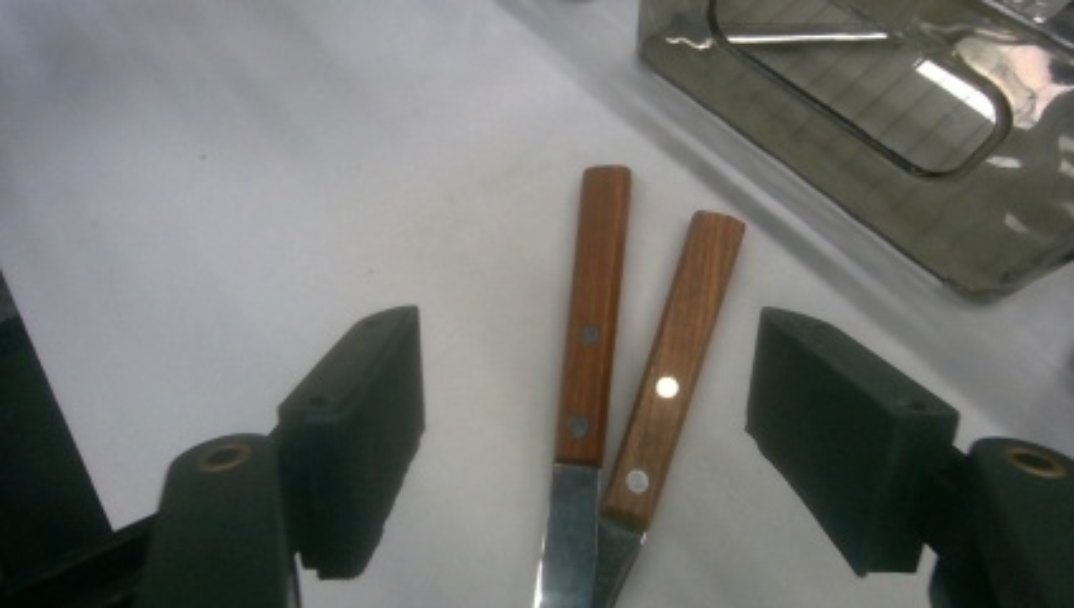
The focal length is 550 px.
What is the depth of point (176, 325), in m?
0.186
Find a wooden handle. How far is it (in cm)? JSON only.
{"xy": [710, 252], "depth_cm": 16.8}
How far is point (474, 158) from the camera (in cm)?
20.3
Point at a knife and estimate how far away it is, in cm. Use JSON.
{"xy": [568, 548], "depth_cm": 14.0}
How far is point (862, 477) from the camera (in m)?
0.073
